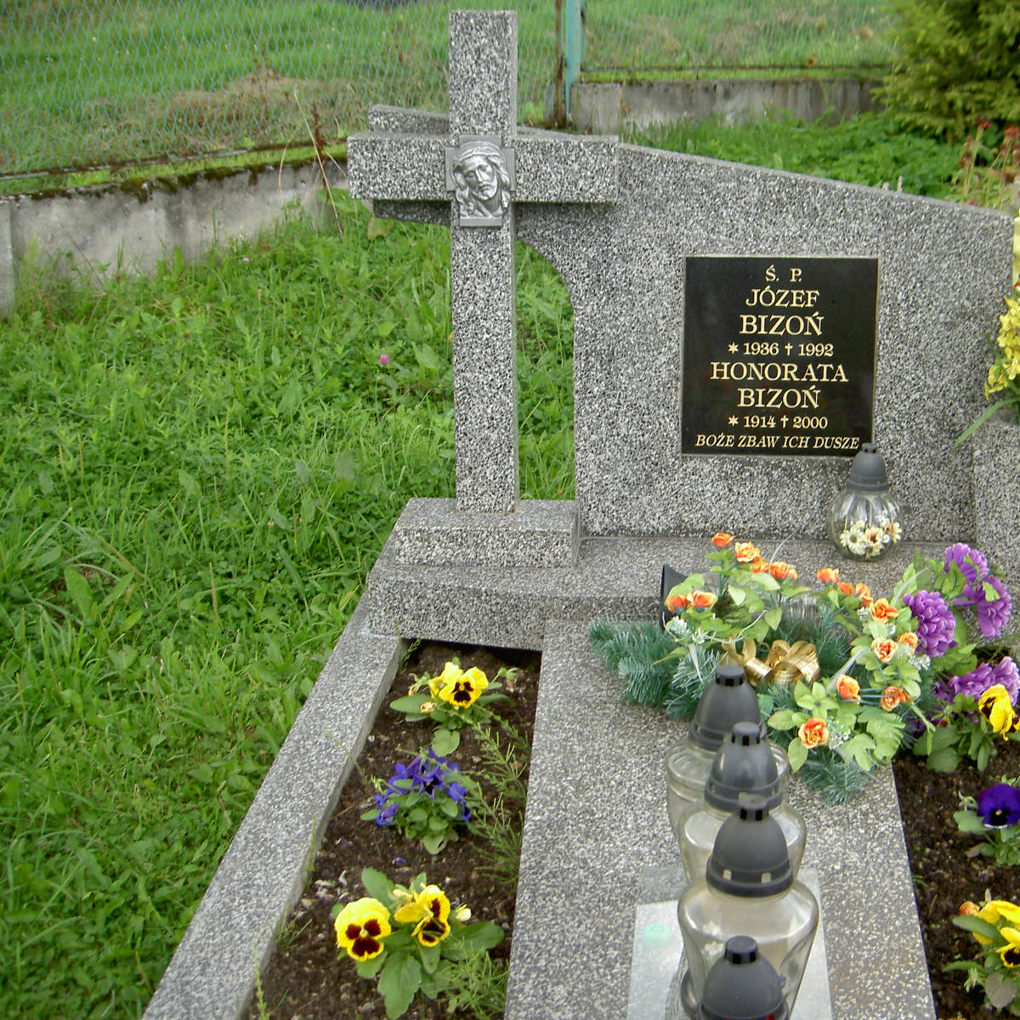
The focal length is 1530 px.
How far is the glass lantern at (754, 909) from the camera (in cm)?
141.4
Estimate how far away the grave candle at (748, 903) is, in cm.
141.4
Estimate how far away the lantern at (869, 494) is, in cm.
273.1
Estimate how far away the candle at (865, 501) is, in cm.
273.1
